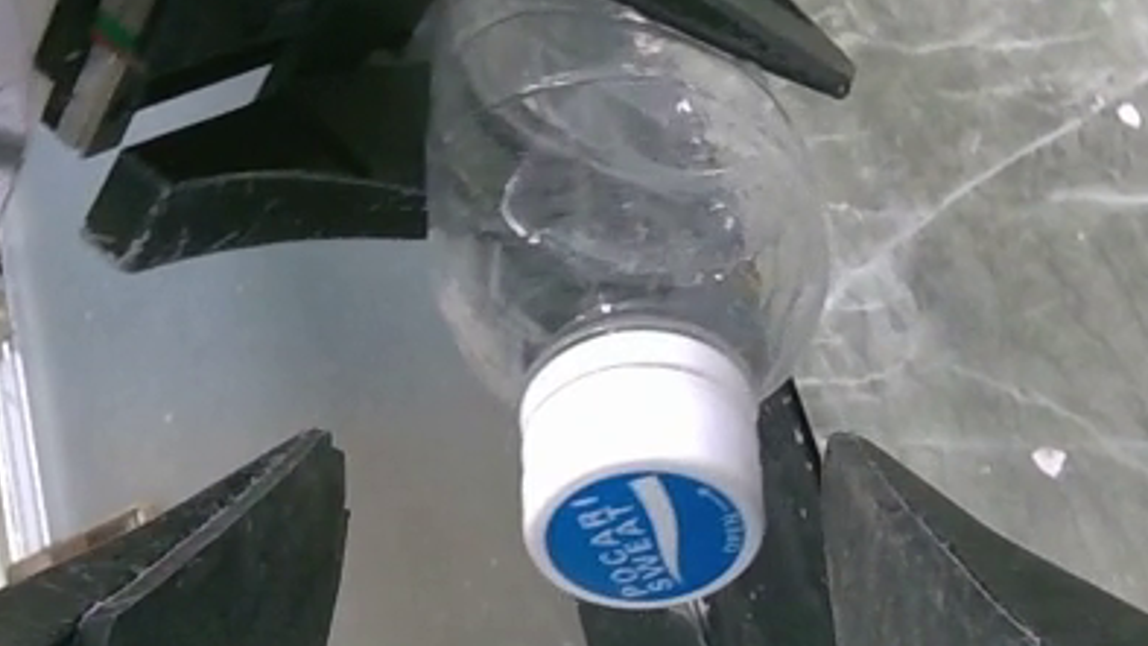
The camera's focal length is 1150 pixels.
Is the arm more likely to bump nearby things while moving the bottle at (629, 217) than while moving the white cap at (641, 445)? yes
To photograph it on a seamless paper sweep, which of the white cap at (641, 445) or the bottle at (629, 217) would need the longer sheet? the bottle
